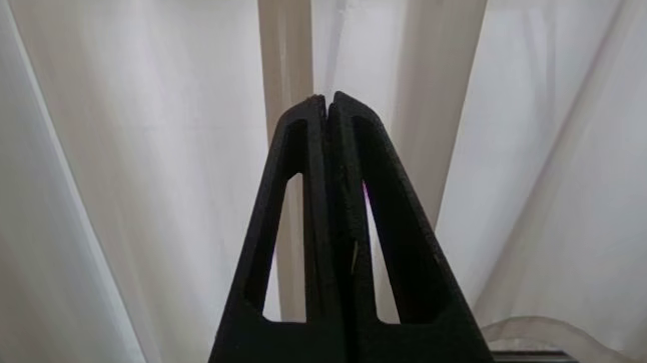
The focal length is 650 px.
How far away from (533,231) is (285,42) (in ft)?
1.39

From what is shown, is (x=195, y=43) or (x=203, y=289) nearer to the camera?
(x=195, y=43)

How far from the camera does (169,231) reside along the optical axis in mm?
698

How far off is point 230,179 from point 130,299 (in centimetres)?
20.4

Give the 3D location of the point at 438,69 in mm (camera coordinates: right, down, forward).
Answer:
(84, -83, 480)

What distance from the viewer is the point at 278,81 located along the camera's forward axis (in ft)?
1.62

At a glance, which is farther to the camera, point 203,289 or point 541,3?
point 203,289

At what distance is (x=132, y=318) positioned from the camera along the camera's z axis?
74.4cm

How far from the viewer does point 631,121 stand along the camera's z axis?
26.27 inches

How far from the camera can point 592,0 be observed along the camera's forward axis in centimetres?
55.8

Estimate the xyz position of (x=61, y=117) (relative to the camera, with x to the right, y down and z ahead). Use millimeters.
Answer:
(-238, -57, 560)

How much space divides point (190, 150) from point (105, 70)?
116 mm

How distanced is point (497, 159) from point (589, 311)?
1.012 ft

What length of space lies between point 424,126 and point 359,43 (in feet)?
0.29

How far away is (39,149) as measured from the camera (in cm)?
58.9

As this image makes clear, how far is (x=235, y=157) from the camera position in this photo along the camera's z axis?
0.62m

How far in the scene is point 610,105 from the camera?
0.66m

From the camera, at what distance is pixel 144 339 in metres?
0.78

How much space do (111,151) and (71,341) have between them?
28.5cm

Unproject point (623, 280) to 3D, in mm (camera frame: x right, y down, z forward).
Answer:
(360, 119, 808)
